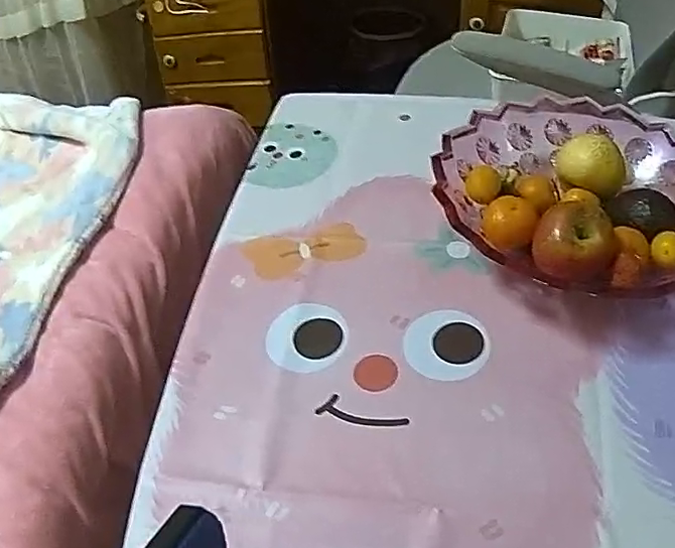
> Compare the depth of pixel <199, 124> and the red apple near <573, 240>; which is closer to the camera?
the red apple near <573, 240>
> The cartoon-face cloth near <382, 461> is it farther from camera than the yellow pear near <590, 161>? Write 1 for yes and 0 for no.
0
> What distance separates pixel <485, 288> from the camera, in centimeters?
around 51.5 centimeters
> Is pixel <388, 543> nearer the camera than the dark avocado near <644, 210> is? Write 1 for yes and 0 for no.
1
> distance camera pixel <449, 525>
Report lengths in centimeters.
around 37.9 centimeters
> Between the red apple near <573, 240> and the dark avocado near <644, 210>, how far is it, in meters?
around 0.101 meters
